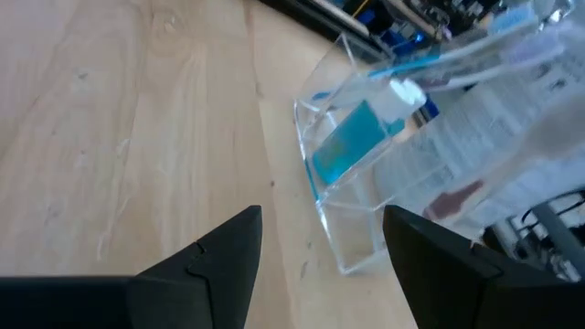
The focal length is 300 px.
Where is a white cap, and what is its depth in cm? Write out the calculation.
Pixel: (400, 99)
Opposite edges: (387, 87), (409, 115)
Size in the image = √((409 − 387)² + (115 − 87)²) = 36 px
Real size ≈ 2.5 cm
Depth = focal length × real size / size in the image = 300 × 2.5 / 36 = 20.8 cm
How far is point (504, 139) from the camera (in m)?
0.204
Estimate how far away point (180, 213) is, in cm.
16.2
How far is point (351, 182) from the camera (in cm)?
27.3
